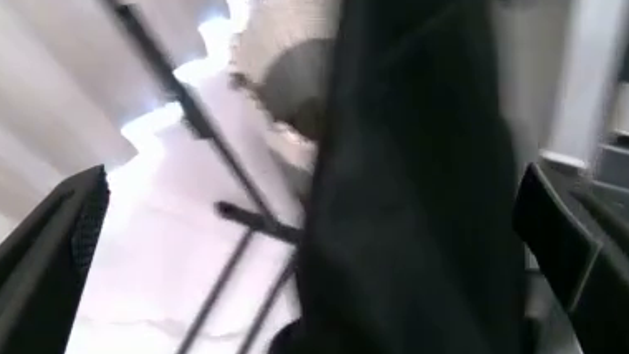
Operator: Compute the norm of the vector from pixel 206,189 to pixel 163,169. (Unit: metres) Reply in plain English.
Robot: About 0.17 metres apart.
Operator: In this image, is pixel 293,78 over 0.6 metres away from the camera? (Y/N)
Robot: Y
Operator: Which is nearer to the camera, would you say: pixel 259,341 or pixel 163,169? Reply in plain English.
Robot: Pixel 259,341 is nearer.
